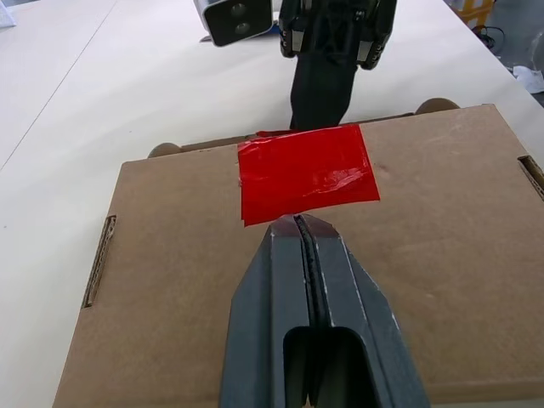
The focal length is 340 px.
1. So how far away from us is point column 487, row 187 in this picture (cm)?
~10.7 centimeters.
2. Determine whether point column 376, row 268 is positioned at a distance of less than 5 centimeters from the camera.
Nope.
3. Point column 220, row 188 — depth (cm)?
~12.5 centimeters.
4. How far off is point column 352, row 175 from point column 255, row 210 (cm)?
~3.6 centimeters.
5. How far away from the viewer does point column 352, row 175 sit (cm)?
~11.8 centimeters.
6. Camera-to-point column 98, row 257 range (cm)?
~11.8 centimeters.
